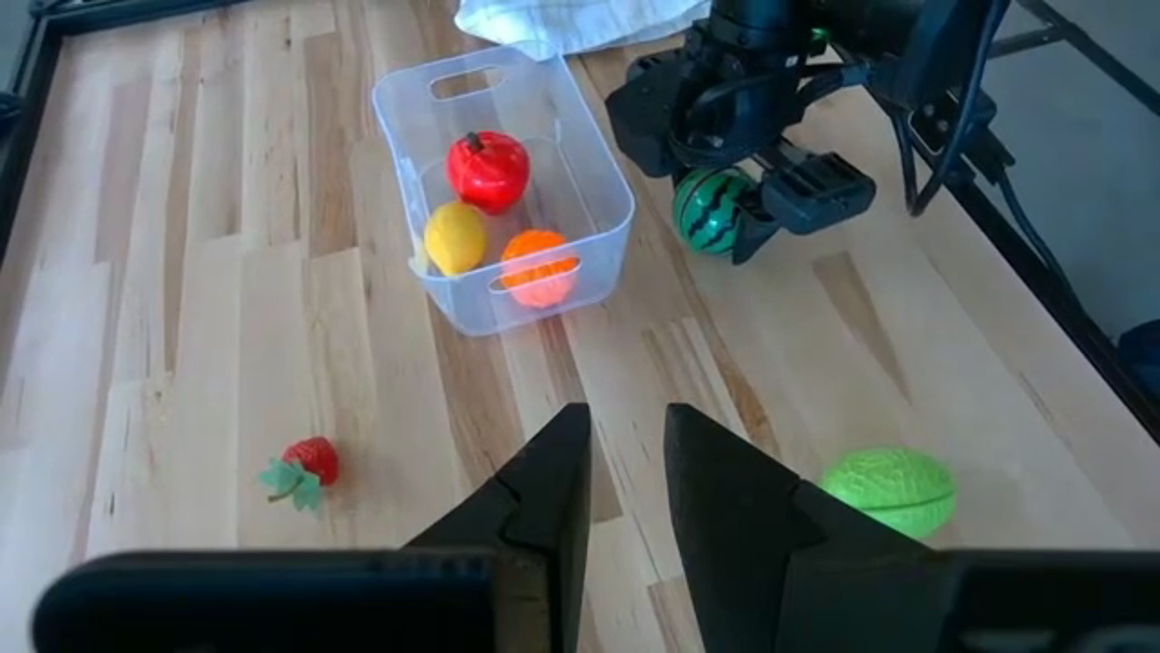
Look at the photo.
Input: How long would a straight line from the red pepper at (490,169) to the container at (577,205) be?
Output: 8.0 centimetres
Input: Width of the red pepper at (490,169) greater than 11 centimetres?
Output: no
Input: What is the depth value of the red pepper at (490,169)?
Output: 40.7 centimetres
